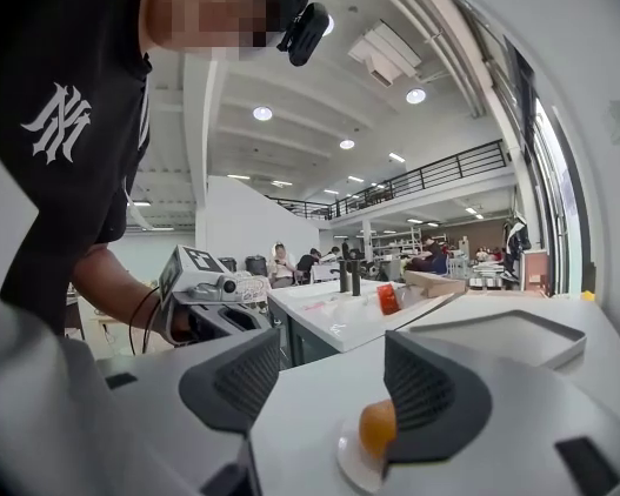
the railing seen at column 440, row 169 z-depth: 4.25 metres
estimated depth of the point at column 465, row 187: 3.56 metres
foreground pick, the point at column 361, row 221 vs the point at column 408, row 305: The point at column 408, row 305
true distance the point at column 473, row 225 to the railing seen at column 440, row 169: 3.13 metres
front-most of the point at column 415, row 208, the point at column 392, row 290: The point at column 392, row 290
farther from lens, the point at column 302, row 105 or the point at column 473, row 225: The point at column 473, row 225
